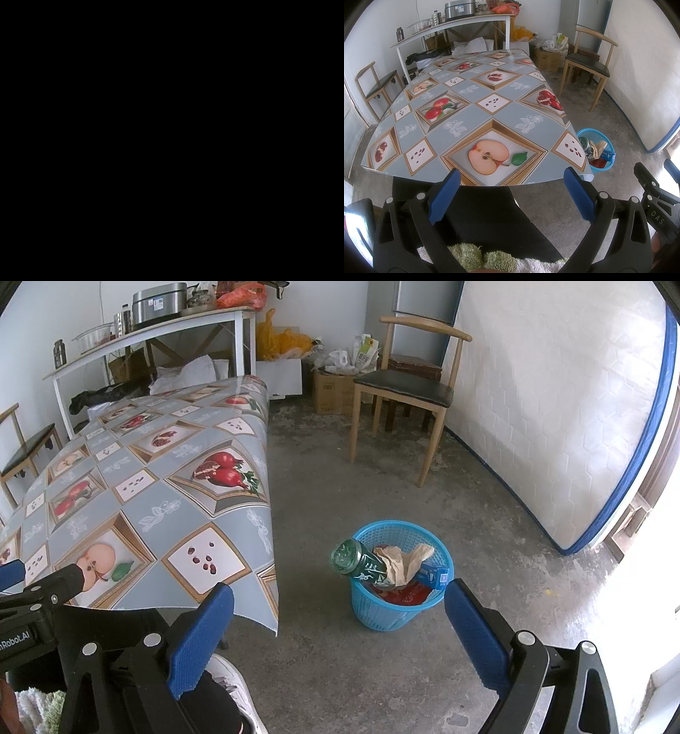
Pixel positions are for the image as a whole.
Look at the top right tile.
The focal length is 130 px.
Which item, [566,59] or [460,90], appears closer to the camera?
[460,90]

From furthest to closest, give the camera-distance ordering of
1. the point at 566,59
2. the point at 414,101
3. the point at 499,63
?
the point at 566,59 → the point at 499,63 → the point at 414,101

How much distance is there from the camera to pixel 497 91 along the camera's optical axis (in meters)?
0.33

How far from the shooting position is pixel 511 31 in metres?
1.36

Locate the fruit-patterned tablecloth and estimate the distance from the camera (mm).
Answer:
(478, 109), 279 mm

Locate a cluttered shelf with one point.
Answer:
[453, 27]

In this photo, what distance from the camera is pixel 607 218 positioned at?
0.04 meters

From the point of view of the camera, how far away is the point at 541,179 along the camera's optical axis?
6.93 inches

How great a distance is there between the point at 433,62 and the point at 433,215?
82.0 centimetres

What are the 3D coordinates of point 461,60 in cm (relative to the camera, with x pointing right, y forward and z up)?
(-26.2, 54.2, 37.4)

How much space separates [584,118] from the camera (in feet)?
3.10

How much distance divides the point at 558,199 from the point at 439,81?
29.32 inches

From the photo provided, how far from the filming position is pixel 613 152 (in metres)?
0.45

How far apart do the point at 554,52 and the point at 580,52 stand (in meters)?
0.37

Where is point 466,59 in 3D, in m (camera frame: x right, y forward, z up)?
(-0.234, 0.540, 0.371)

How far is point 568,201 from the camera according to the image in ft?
1.82

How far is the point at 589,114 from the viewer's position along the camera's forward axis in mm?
986

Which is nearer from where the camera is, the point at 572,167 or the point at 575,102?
the point at 572,167

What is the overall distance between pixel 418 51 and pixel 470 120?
2070mm
